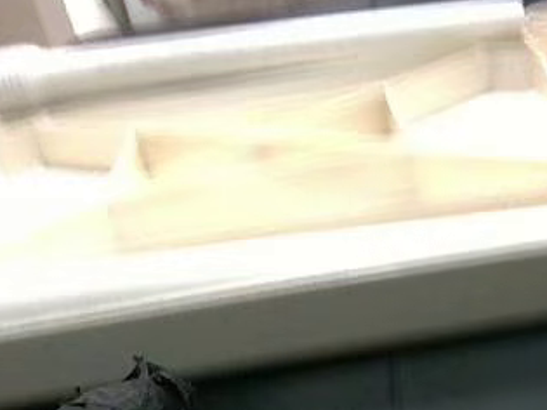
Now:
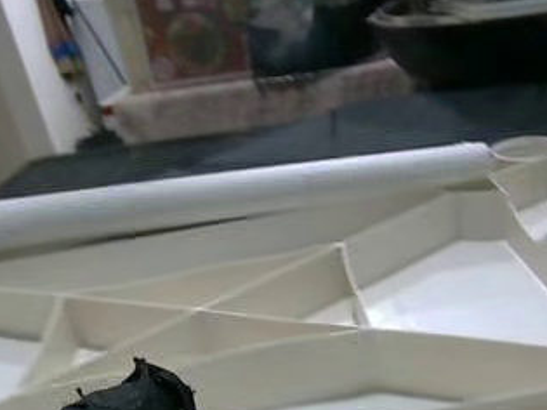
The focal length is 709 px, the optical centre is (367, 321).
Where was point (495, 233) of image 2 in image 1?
[527, 84]
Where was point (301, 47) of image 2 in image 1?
out of view
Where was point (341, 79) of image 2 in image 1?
out of view
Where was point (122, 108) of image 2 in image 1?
out of view
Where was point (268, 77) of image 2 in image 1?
out of view
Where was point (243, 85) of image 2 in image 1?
out of view
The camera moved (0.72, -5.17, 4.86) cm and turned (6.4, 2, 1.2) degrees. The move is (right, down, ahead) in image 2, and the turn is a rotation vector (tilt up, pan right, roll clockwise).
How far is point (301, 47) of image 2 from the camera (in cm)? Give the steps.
Match in image 1: out of view, so can't triangulate
Estimated depth ≈ 105.3 cm
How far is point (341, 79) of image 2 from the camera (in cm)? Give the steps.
Match in image 1: out of view, so can't triangulate
Estimated depth ≈ 106.2 cm
